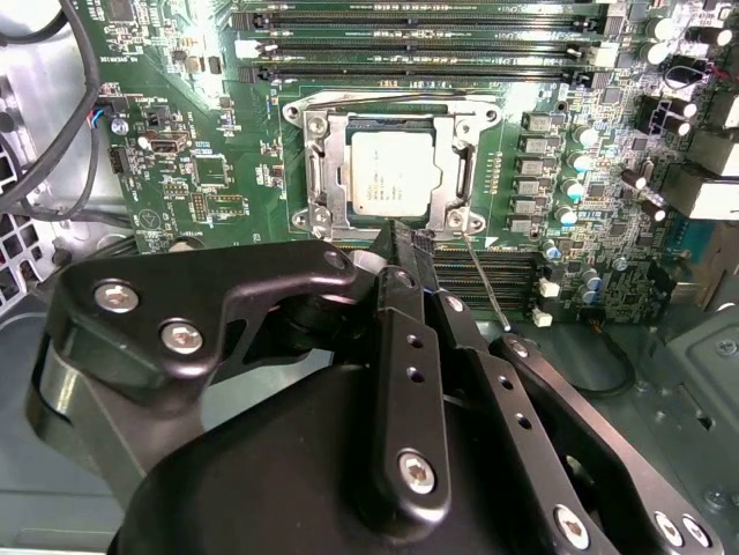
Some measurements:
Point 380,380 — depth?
7.9 cm.
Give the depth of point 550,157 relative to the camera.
22.2 cm.
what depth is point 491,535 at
6.7 cm.
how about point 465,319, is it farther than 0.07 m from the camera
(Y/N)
Y.
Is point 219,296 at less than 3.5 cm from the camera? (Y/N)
N.
